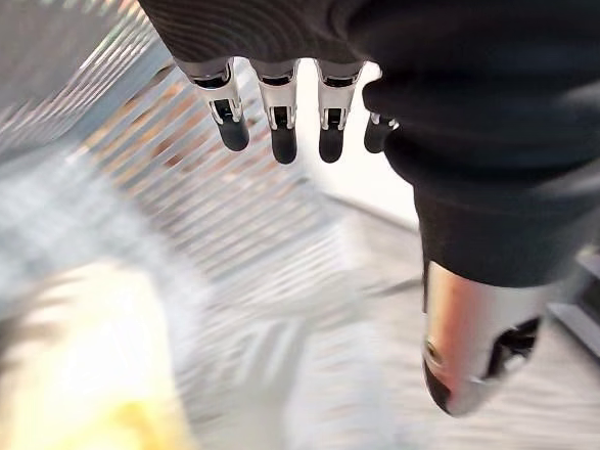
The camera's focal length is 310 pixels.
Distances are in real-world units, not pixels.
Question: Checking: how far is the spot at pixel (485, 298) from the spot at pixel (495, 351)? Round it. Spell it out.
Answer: Two centimetres

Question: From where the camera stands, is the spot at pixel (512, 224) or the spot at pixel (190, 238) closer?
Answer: The spot at pixel (512, 224)

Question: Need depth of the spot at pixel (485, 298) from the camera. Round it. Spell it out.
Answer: Seven centimetres

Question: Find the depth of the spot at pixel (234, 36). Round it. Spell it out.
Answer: Nine centimetres

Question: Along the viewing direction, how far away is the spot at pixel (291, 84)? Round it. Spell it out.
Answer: Fifteen centimetres

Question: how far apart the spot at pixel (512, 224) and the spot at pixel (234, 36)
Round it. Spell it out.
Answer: Eight centimetres

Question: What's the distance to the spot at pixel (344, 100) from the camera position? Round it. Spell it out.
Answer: Sixteen centimetres

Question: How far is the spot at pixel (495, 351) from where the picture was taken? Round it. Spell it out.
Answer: Eight centimetres

